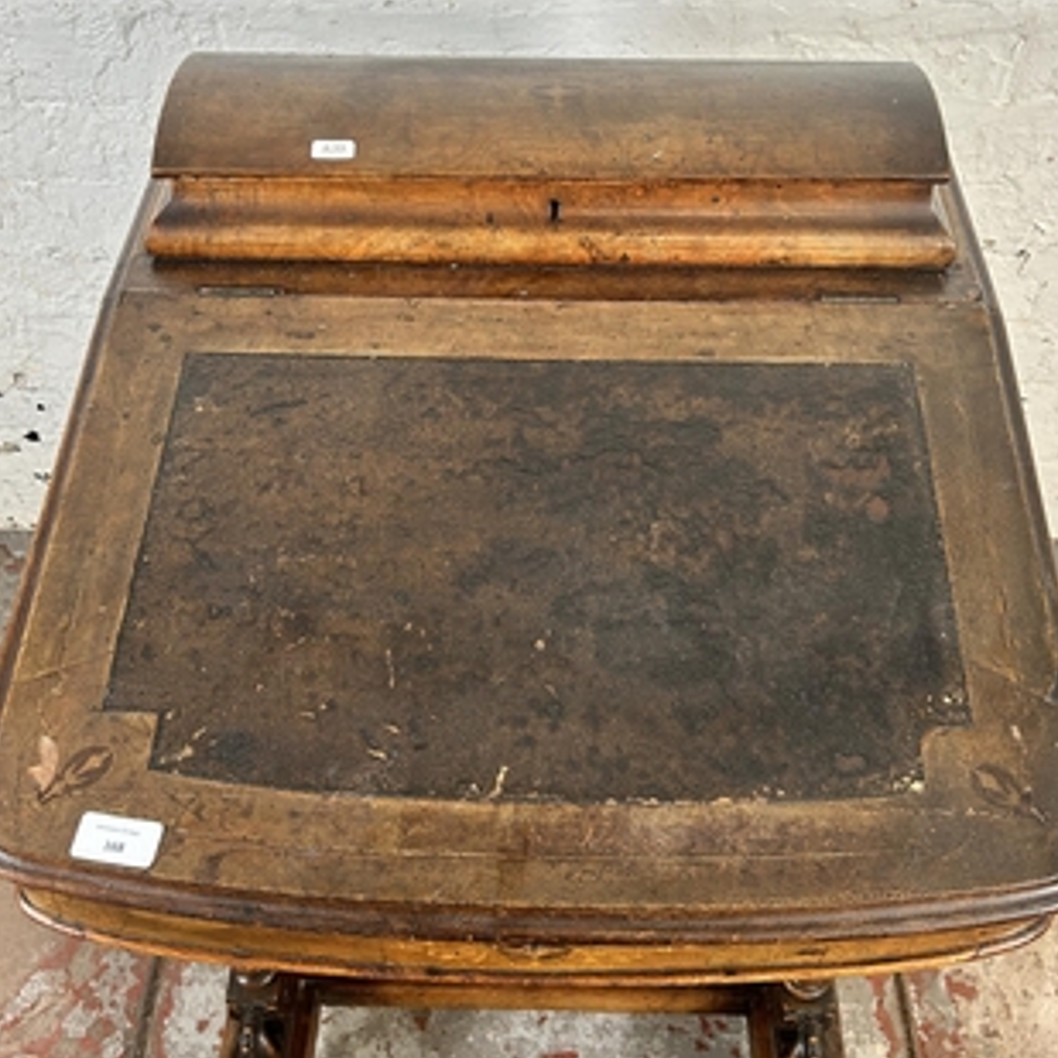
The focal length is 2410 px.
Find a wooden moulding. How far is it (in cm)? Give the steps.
Location: (515, 960)
Endpoints: (22, 898), (1028, 939)
Span in pixels = √((1028 − 22)² + (939 − 898)²) = 1007 px
Real span ≈ 50.7 cm
Distance from the camera = focal length × real span ÷ span in pixels = 2410 × 50.7 ÷ 1007 = 121.3 cm
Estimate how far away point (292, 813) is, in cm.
119.9
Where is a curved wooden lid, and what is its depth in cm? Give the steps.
Location: (552, 159)
Endpoints: (155, 159), (950, 166)
Span in pixels = √((950 − 155)² + (166 − 159)²) = 795 px
Real span ≈ 47.4 cm
Distance from the camera = focal length × real span ÷ span in pixels = 2410 × 47.4 ÷ 795 = 143.7 cm
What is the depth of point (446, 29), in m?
1.68
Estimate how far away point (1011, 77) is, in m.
1.70
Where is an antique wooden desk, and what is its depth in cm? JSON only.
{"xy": [539, 580], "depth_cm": 128.4}
